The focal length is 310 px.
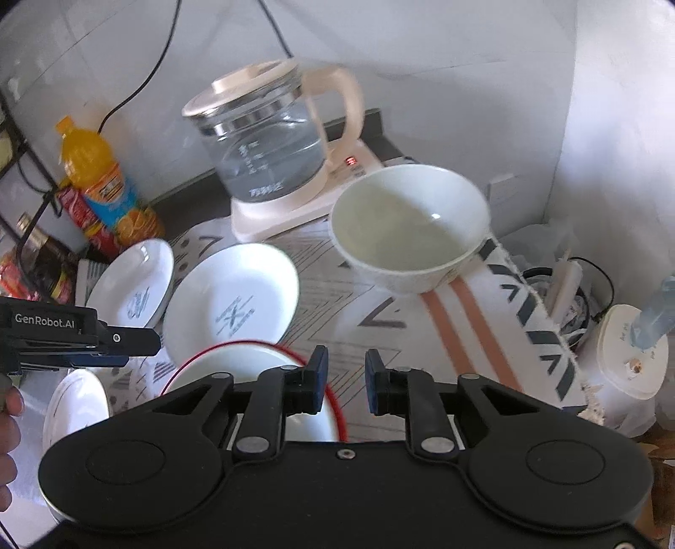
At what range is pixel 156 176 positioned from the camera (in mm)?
457

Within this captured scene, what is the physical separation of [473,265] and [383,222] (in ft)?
0.363

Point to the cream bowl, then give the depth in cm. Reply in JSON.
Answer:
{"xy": [409, 228], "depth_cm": 35.3}

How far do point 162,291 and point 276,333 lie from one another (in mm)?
210

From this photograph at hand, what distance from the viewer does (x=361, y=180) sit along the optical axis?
1.057 feet

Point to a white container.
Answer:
(624, 359)

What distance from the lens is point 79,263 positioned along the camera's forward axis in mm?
385

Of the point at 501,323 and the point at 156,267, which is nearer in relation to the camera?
the point at 501,323

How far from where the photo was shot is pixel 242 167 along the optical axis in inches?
12.99

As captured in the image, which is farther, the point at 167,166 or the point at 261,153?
the point at 167,166

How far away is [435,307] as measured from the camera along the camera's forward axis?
0.968ft

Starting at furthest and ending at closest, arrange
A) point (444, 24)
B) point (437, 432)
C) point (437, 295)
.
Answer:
point (444, 24) → point (437, 295) → point (437, 432)

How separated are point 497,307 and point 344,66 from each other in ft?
1.387

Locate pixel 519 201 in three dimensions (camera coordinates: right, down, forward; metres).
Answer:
(0.510, -0.228, 0.803)

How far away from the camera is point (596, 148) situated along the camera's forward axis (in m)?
0.552

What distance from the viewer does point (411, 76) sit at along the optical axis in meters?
0.461

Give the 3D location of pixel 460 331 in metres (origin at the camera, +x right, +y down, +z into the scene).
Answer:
(0.106, 0.048, 0.276)

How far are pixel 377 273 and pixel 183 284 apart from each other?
0.249 meters

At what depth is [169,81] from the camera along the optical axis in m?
0.348
